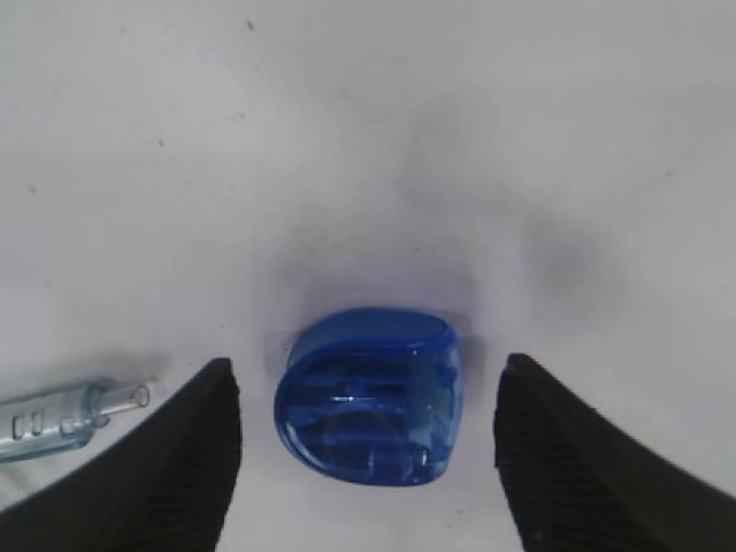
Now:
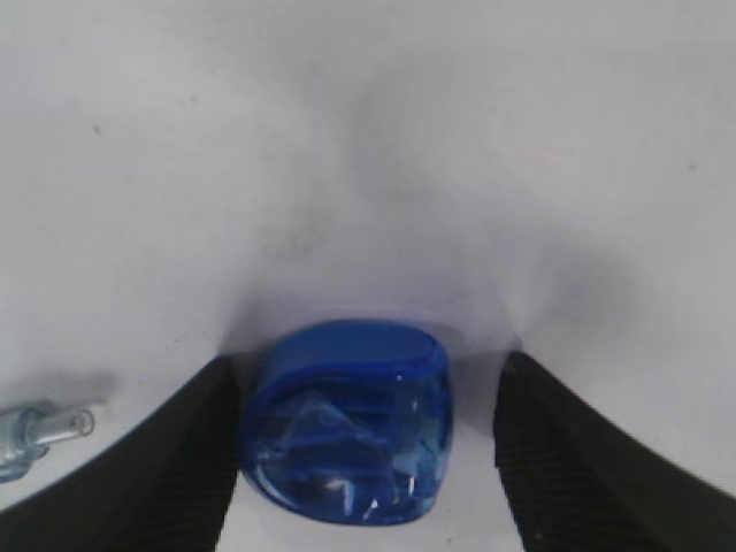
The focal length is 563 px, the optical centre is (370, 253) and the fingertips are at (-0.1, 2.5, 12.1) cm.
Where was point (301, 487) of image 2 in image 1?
[330, 450]
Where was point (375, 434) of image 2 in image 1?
[393, 404]
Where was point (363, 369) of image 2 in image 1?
[383, 343]
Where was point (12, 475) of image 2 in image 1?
[76, 443]
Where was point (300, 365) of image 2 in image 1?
[330, 339]
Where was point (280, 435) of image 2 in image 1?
[311, 402]
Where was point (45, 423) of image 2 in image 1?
[107, 397]
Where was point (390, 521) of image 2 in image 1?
[407, 482]
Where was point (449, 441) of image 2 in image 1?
[457, 411]
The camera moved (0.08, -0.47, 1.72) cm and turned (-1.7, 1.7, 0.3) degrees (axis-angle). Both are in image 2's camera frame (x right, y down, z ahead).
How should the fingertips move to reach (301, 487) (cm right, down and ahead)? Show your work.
Match in image 1: (330, 450)
Lens distortion: small
With the camera's turn undone = (330, 450) rotated by (1.7, -1.7, -0.3) degrees = (315, 432)
Disparity in y = 432 - 487 = -55 px
Pixels from centre = 432 - 253 = 179 px
Depth = (focal length * move down - pixels from centre * move ahead) / disparity = (563 * (-0.47) - 179 * 1.72) / (-55) = (-264.61 - 307.88) / (-55) = -572.49 / (-55) = 10.4 cm
Right of the camera = (x - centre x) * depth / focal length = (301 - 370) * 10.4 / 563 = -1.3 cm
Down from the camera = (y - centre y) * depth / focal length = (487 - 253) * 10.4 / 563 = 4.3 cm
From the fingertips = (right, down, depth) - fingertips = (-1.3, 4.3, 10.4) - (-0.1, 2.5, 12.1) = (-1.2, 1.8, -1.7) cm
Between the fingers? yes
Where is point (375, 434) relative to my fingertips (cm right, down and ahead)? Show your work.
Match in image 1: (393, 404)
Lens distortion: small
With the camera's turn undone = (393, 404) rotated by (1.7, -1.7, -0.3) degrees = (377, 386)
Disparity in y = 386 - 434 = -48 px
Pixels from centre = 386 - 253 = 133 px
Depth = (focal length * move down - pixels from centre * move ahead) / disparity = (563 * (-0.47) - 133 * 1.72) / (-48) = (-264.61 - 228.76) / (-48) = -493.37 / (-48) = 10.3 cm
Right of the camera = (x - centre x) * depth / focal length = (375 - 370) * 10.3 / 563 = 0.1 cm
Down from the camera = (y - centre y) * depth / focal length = (434 - 253) * 10.3 / 563 = 3.3 cm
From the fingertips = (right, down, depth) - fingertips = (0.1, 3.3, 10.3) - (-0.1, 2.5, 12.1) = (0.2, 0.8, -1.8) cm
Between the fingers? yes
